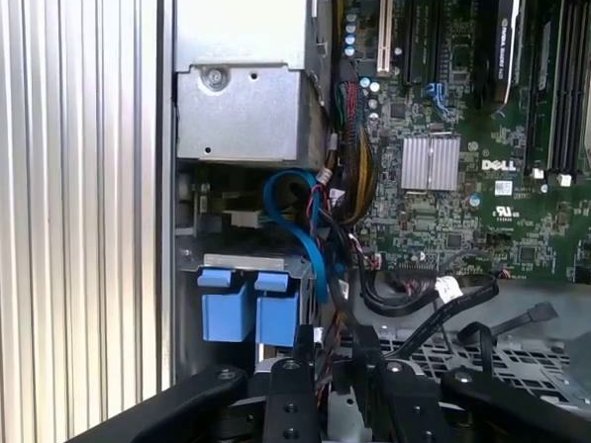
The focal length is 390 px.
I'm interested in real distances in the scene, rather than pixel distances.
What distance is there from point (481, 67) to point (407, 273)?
0.164m

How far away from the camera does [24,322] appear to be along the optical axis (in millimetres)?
419

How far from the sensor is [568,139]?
28.3 centimetres

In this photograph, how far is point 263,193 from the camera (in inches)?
11.39

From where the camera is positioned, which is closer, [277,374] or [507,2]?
[277,374]

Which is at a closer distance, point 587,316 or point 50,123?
point 587,316

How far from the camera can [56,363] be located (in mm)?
417

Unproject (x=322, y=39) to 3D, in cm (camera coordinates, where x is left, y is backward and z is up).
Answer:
(-1.7, -25.1, 11.8)

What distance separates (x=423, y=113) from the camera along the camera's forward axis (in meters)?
0.313

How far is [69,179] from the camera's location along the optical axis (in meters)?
0.393

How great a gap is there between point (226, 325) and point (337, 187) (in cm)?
15.0

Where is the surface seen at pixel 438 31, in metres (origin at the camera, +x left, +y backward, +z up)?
(-0.112, -0.303, 0.150)

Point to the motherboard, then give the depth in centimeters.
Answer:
(449, 217), 31.7 centimeters

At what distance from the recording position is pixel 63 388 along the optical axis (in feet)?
1.371

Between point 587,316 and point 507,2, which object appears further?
point 587,316

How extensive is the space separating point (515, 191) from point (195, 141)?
0.827 ft

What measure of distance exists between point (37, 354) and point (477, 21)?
527 millimetres

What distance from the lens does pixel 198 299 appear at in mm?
247
